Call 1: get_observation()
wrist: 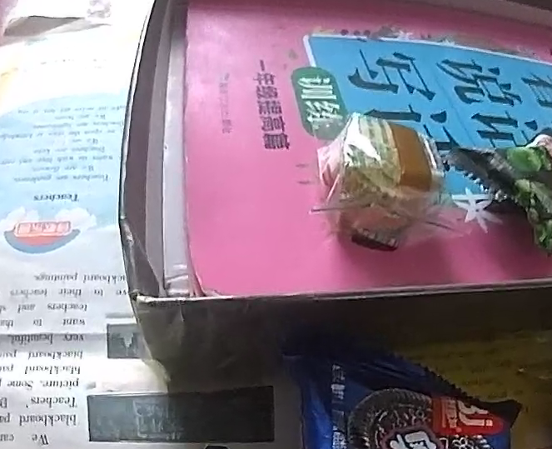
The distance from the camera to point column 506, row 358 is 15.0 cm.
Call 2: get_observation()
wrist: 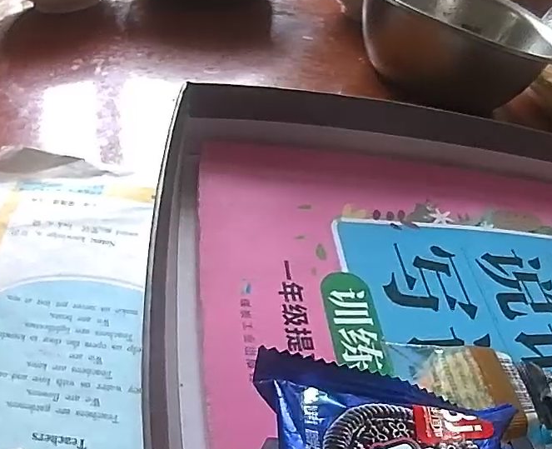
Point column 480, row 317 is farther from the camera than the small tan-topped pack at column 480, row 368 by 5.1 cm.
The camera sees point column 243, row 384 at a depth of 15.6 cm.
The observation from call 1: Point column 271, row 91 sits 21.2 cm from the camera.
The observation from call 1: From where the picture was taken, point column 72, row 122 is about 20.7 cm away.
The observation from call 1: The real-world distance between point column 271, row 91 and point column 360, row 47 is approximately 6.3 cm.
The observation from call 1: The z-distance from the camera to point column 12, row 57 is 24.0 cm.
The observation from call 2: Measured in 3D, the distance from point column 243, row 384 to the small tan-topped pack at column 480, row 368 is 7.4 cm.
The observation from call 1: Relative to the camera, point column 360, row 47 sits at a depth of 24.5 cm.
